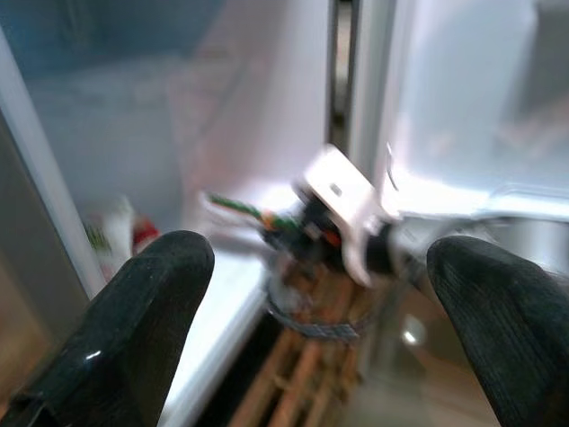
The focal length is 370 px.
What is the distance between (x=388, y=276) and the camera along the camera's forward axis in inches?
12.58

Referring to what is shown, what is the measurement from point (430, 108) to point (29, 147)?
1.353ft

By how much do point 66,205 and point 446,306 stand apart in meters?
0.153

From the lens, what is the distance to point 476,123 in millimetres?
424

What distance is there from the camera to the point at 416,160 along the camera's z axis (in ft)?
1.528

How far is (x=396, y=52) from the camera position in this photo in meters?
0.356

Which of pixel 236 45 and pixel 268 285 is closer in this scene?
pixel 268 285

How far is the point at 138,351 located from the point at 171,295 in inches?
0.53

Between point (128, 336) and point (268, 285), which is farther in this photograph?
point (268, 285)

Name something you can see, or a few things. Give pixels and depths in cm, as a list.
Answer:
- blurred carton (111, 233): 30.6 cm

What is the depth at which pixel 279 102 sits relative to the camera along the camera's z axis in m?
0.491

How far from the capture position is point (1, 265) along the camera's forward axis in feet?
0.517

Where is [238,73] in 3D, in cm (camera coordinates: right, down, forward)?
(-6.2, -18.8, 48.9)

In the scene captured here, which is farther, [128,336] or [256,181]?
[256,181]

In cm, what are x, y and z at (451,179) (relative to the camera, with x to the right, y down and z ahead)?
(21.1, -4.3, 45.7)

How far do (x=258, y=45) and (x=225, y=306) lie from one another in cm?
32.2

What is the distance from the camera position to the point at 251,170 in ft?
1.844

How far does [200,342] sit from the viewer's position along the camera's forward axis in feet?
1.067
